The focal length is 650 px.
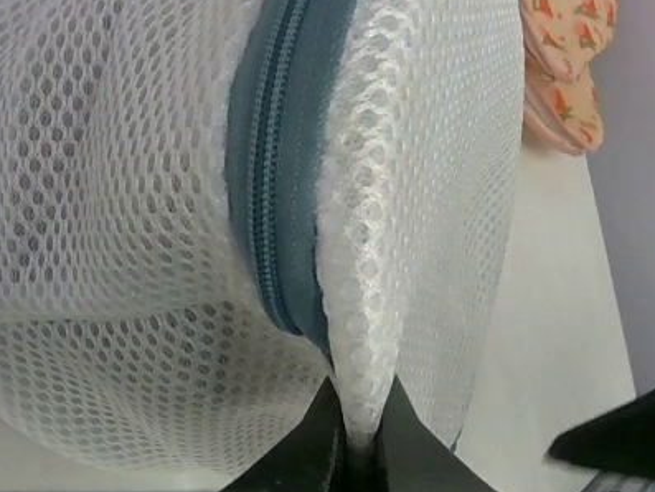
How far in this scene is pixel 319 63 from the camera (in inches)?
4.25

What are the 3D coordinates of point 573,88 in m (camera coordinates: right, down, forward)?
(0.209, -0.134, 0.549)

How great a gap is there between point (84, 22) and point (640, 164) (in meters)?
0.658

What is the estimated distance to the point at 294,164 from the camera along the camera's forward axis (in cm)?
10.6

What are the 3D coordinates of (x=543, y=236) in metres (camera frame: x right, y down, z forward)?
(0.176, -0.007, 0.519)

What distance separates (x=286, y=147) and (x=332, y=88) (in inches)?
0.47

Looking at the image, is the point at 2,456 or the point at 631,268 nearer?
the point at 2,456

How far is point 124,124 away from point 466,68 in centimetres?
7.9

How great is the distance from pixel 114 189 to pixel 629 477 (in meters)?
0.219

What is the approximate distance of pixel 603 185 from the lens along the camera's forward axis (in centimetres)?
69.5

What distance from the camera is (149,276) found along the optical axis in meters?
0.127

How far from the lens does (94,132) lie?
129 mm

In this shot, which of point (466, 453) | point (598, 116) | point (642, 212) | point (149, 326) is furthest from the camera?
point (642, 212)

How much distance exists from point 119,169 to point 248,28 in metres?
0.035

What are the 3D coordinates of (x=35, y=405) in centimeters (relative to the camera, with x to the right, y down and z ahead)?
(-7.3, 4.0, 16.4)

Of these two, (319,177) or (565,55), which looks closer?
(319,177)

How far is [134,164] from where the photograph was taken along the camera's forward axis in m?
0.121

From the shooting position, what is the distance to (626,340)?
0.688m

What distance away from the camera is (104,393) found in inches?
6.04

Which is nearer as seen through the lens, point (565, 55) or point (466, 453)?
point (466, 453)

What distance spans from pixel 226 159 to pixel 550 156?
1.668 feet

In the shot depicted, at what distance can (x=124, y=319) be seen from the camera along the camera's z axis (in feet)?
0.447

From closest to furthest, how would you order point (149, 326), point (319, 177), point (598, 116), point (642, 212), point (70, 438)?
point (319, 177)
point (149, 326)
point (70, 438)
point (598, 116)
point (642, 212)
